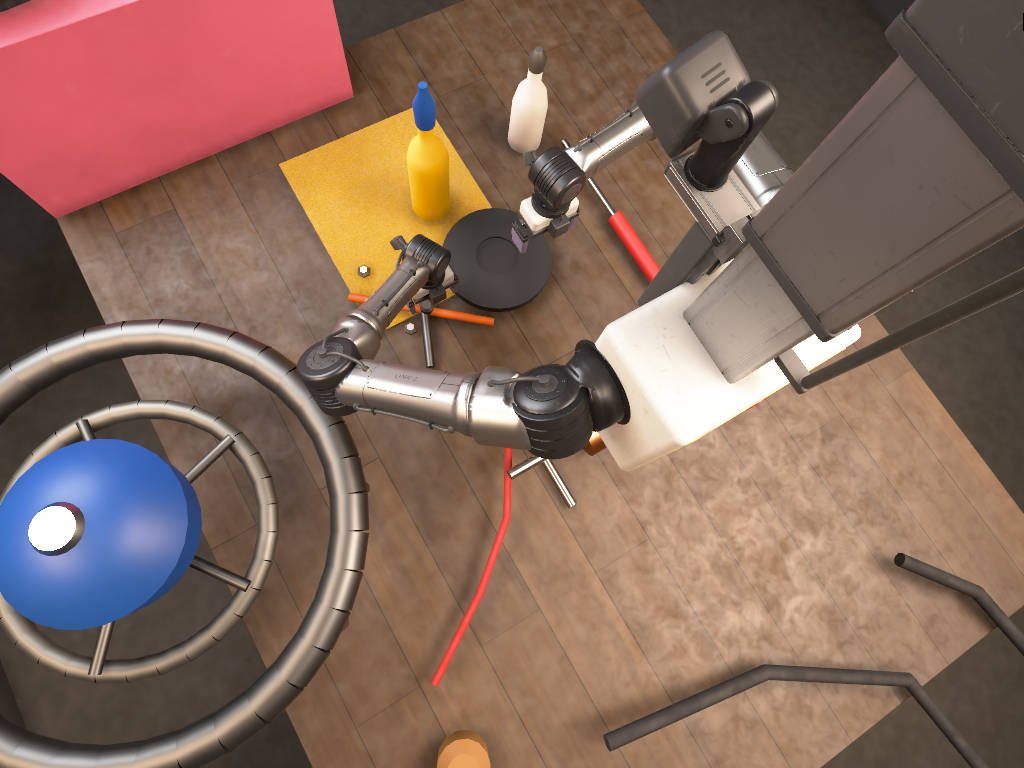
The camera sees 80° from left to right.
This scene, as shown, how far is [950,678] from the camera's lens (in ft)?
6.520

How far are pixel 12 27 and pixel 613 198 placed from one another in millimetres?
1225

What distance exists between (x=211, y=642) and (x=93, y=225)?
999mm

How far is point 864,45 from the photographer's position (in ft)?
8.750

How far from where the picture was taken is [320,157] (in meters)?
1.488

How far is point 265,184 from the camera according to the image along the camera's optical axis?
146.7 cm

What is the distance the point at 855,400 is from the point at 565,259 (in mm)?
770

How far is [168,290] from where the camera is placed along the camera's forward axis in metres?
1.377

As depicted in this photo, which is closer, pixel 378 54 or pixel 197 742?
pixel 197 742

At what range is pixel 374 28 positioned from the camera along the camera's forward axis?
96.90 inches

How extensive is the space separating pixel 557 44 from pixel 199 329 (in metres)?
1.201

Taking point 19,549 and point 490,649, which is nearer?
point 19,549

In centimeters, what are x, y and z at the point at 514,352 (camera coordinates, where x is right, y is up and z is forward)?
(0.6, 7.3, 141.1)

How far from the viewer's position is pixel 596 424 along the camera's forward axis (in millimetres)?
827

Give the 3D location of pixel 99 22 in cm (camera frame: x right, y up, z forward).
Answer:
(-72.8, 63.8, 107.7)

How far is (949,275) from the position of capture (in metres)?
2.394

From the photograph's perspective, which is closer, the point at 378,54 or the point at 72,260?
the point at 378,54

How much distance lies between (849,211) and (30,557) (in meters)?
1.050

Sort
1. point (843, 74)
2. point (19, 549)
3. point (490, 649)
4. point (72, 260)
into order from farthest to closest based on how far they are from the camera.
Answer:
1. point (843, 74)
2. point (72, 260)
3. point (490, 649)
4. point (19, 549)

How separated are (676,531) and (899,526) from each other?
0.520 meters

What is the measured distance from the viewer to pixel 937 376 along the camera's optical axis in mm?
2273

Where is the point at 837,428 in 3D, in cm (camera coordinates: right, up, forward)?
(76.4, -10.4, 143.2)

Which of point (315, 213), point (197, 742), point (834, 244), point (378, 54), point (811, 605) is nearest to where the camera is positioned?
point (834, 244)
